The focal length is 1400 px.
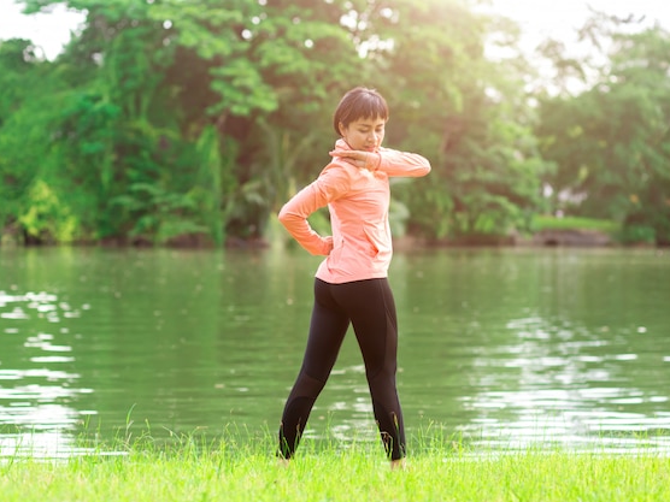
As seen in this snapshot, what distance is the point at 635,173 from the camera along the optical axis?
69.1m

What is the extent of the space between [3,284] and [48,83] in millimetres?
30656

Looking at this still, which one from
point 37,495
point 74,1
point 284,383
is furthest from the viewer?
point 74,1

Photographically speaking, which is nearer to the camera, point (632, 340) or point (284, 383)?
point (284, 383)

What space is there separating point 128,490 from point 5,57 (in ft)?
172

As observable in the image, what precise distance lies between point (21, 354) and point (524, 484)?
9.40 meters

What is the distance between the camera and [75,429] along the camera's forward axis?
9.35 m

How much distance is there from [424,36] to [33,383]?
42.9 meters

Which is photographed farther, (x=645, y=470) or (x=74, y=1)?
(x=74, y=1)

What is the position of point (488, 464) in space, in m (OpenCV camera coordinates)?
(0.72, 1.00, 6.58)

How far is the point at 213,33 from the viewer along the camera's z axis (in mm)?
52852

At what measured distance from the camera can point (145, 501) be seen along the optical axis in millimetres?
5337

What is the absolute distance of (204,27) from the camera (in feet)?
172

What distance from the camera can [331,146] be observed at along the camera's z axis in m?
55.7

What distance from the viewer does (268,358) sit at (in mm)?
14384

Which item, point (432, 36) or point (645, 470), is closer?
point (645, 470)

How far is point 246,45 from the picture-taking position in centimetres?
5163

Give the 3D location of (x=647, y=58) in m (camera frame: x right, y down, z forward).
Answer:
(16.21, -9.99, 72.53)

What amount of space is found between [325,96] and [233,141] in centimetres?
399

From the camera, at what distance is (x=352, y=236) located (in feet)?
20.6

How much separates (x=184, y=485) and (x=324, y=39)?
4900 centimetres

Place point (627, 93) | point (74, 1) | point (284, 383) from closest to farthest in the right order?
point (284, 383) → point (74, 1) → point (627, 93)

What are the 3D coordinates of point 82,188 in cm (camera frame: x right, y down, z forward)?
(-961, -238, 5330)
